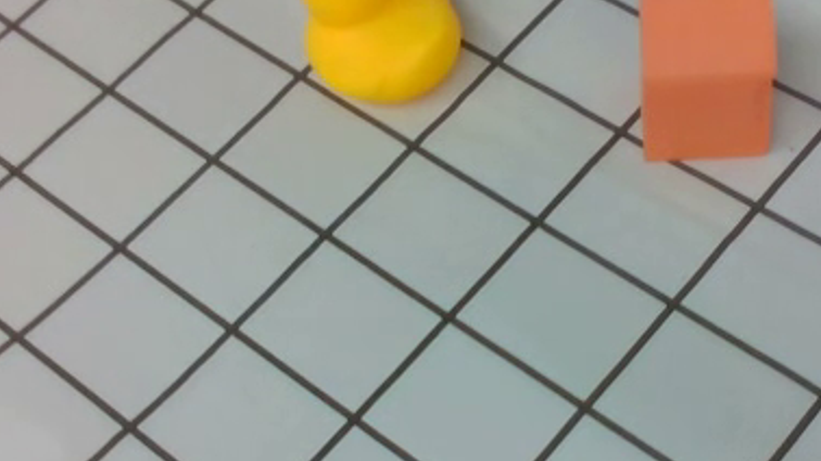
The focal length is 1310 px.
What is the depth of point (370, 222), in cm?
38.8
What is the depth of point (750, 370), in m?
0.350
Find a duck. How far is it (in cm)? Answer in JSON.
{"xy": [383, 38], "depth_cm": 39.4}
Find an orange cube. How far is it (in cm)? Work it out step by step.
Pixel: (706, 27)
Edges: (643, 69), (774, 65)
Size in the image = sqrt((774 - 643)^2 + (69 - 65)^2) = 131 px
Actual size ≈ 3.4 cm
Depth = focal length * actual size / size in the image = 1310 * 3.4 / 131 = 34.0 cm
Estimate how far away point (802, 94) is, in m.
0.391
